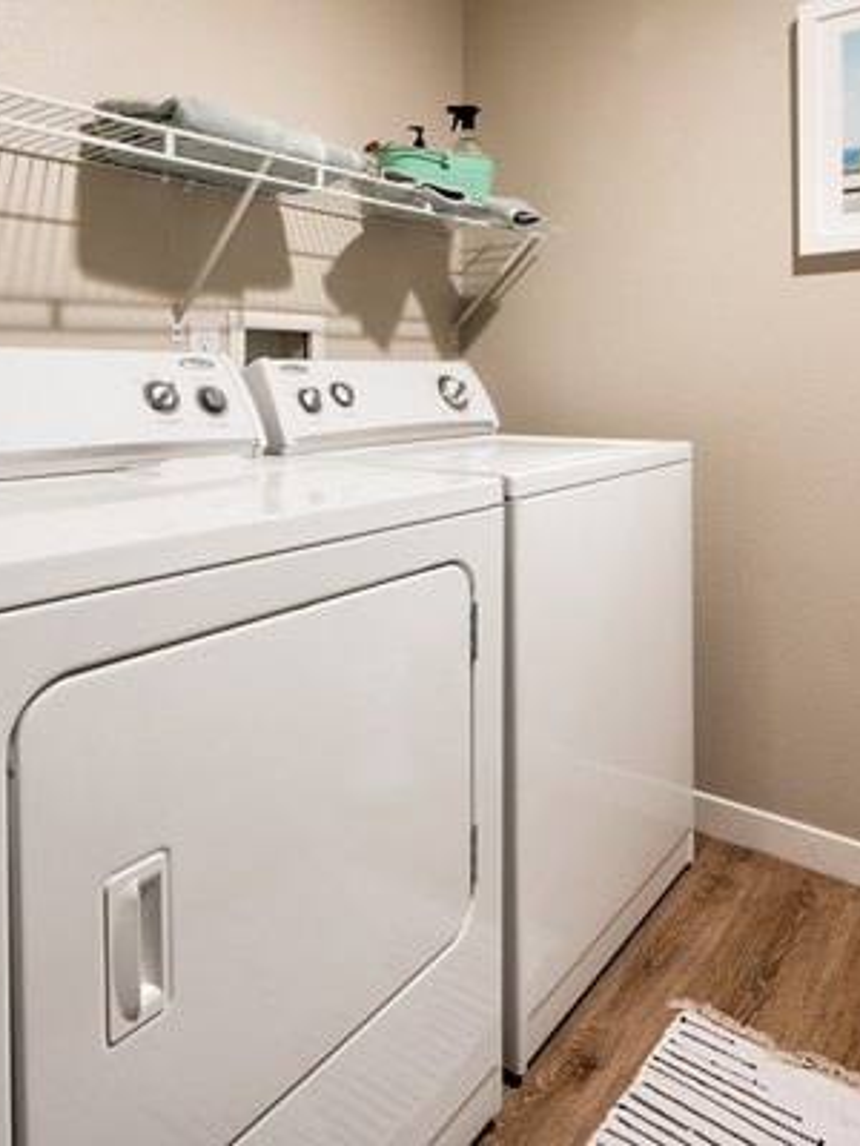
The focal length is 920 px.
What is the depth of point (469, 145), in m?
2.014
